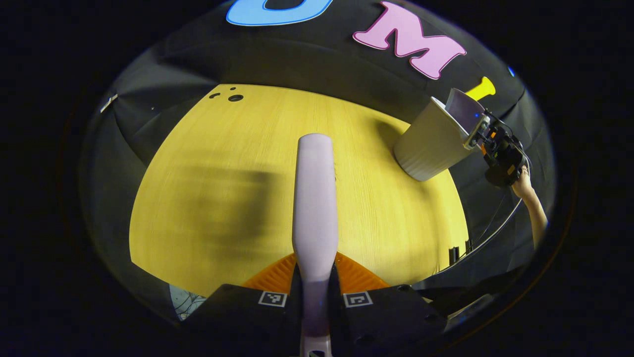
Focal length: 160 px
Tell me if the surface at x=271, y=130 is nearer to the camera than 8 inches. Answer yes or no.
No.
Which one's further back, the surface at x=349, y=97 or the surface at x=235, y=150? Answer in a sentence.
Measured from the camera, the farther of the surface at x=349, y=97 and the surface at x=235, y=150 is the surface at x=349, y=97.
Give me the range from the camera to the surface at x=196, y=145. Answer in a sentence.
The camera's distance to the surface at x=196, y=145 comes out to 11.2 inches.
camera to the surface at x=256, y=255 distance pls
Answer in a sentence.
Along the camera's viewing axis, the surface at x=256, y=255 is 8.8 inches out.
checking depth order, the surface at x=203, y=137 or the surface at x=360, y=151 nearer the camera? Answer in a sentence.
Between the surface at x=203, y=137 and the surface at x=360, y=151, the one that comes first in depth is the surface at x=203, y=137.
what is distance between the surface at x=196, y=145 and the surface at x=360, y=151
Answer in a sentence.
From the surface at x=196, y=145 to the surface at x=360, y=151 it is 17.0 inches.
